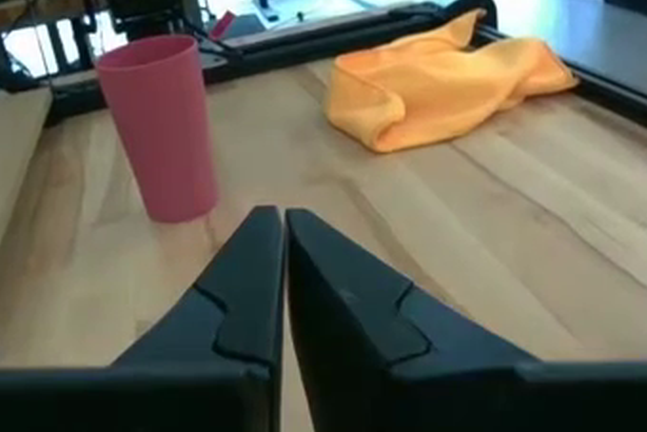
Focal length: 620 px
Operator: Of the two, the yellow-orange cloth and the cup @ column 153, row 84, which is closest to the camera? Use a full sentence.
Robot: Depth-wise, of the yellow-orange cloth and the cup @ column 153, row 84, the nearer is the cup.
Operator: Quick question, how long is the cup @ column 153, row 84? Use a full sentence.
Robot: The physical length of the cup @ column 153, row 84 comes to roughly 14.7 cm.
Operator: Any idea how wide the cup @ column 153, row 84 is? Use a full sentence.
Robot: The real width of the cup @ column 153, row 84 is roughly 6.6 cm.
